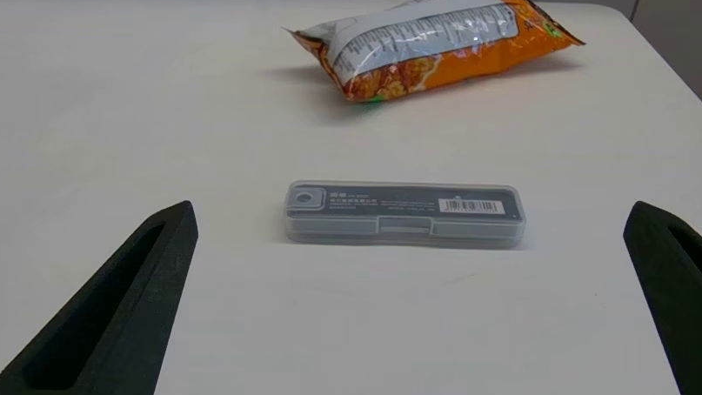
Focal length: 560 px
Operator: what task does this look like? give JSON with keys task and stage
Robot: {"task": "probably picking an item up off the white table", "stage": "jaws open, nothing grasped yet"}
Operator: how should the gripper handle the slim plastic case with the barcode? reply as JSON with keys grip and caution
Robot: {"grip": "close across its short sides near the middle, keeping it level", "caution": "light force, don't crack the plastic or pop the lid latch"}
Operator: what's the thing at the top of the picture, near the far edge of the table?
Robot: orange and white snack bag
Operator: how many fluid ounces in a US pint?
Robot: 16 fluid ounces
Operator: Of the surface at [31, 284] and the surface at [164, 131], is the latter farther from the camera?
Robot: Yes.
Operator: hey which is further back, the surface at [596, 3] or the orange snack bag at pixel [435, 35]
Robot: surface at [596, 3]
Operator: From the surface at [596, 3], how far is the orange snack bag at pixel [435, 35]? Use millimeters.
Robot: 308
